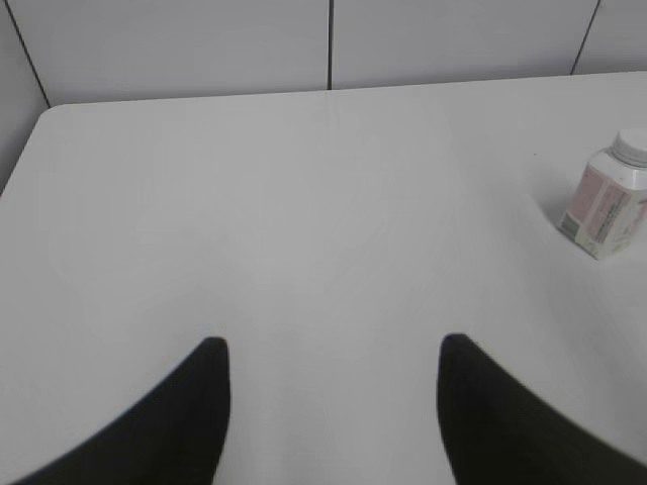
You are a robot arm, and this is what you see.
The spot at pixel (290,167) appears at a camera distance of 46 cm.
The spot at pixel (114,283) appears at a camera distance of 36 cm.
The spot at pixel (474,433) appears at a camera distance of 10 cm.
The spot at pixel (6,184) appears at a camera distance of 48 cm.
The spot at pixel (250,193) appears at a camera distance of 43 cm.
